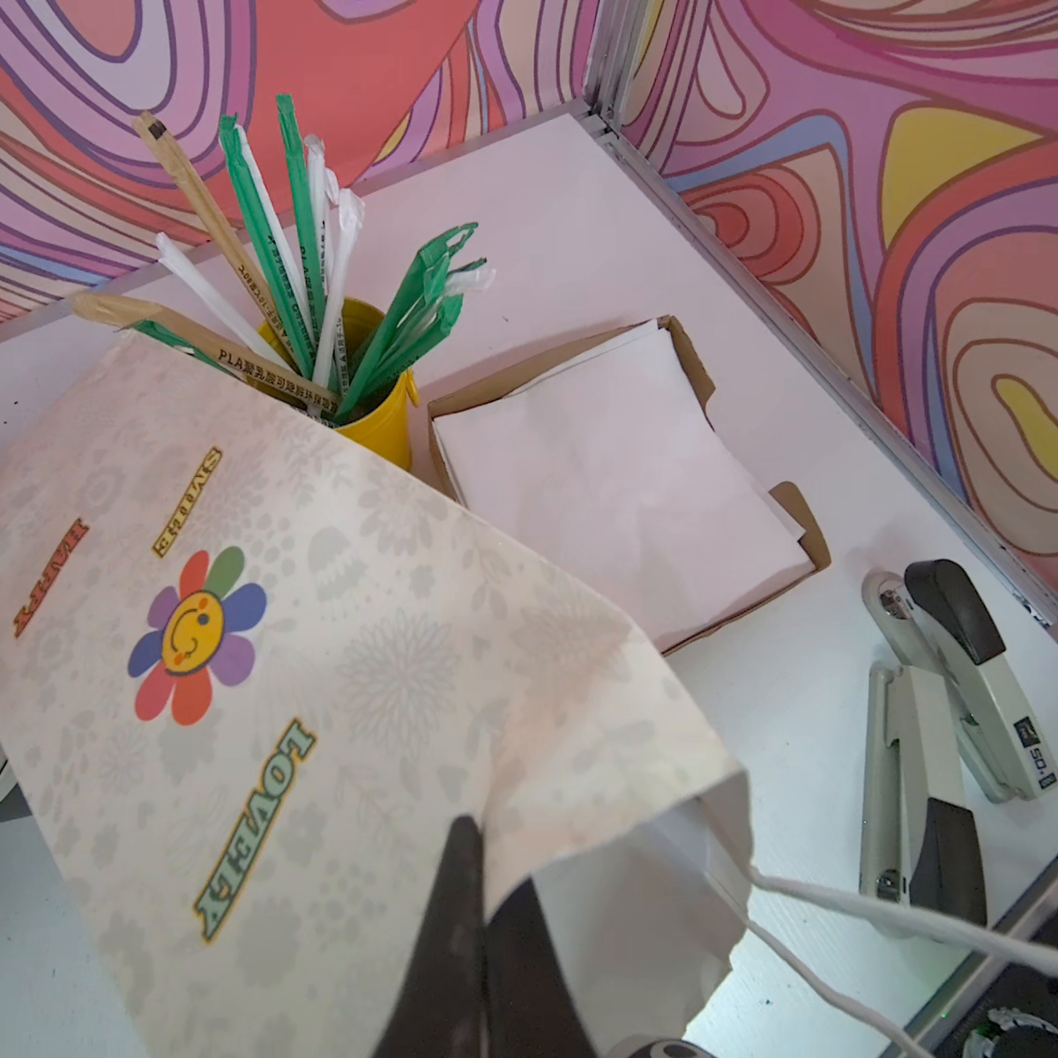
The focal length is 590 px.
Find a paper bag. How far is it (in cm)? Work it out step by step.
Location: (282, 666)
Endpoints: (50, 843), (477, 519)
Size in the image = sqrt((477 - 50)^2 + (843 - 519)^2) = 536 px
Real size ≈ 14.3 cm
Distance from the camera = focal length * real size / size in the image = 590 * 14.3 / 536 = 15.7 cm
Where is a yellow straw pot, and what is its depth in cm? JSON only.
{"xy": [382, 431], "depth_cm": 36.3}
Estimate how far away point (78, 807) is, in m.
0.162
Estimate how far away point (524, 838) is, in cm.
8.5
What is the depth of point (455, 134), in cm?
61.8
